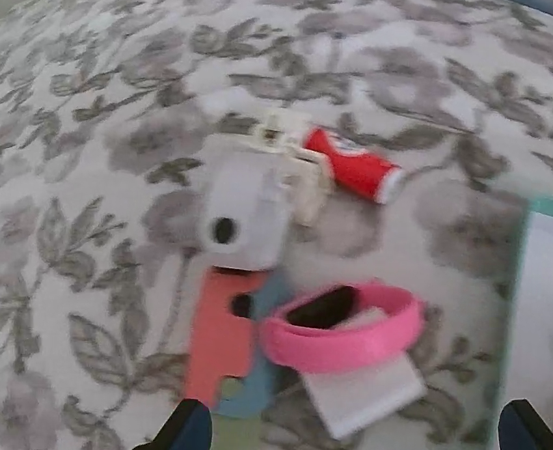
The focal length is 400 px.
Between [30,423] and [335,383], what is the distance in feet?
0.63

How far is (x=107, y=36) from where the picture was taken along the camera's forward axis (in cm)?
36.1

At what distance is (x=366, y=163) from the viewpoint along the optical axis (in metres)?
0.20

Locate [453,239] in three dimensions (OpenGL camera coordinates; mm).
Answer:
(91, -6, -193)

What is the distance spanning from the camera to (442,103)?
0.23 m

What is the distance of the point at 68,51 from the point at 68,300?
299 mm

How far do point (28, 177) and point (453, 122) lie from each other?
317 millimetres

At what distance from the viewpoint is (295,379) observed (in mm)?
176

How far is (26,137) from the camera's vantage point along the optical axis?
31.1cm

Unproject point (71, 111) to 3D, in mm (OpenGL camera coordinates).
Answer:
(-182, 104, -309)

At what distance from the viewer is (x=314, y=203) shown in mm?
206

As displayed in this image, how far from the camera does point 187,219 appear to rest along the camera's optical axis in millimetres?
229

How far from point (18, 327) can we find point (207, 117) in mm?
187

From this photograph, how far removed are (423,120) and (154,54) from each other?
23.4cm

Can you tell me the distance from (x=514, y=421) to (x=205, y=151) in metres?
0.22

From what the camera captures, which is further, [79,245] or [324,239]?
[79,245]

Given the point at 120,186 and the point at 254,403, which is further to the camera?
the point at 120,186

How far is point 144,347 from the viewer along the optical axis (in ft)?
0.65

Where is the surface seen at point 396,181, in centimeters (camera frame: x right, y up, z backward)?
(6.2, 2.4, -20.4)

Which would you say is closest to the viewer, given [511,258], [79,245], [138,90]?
[511,258]

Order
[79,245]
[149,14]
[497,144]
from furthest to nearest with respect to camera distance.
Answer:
[149,14] > [79,245] > [497,144]

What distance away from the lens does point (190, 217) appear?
22.9 cm
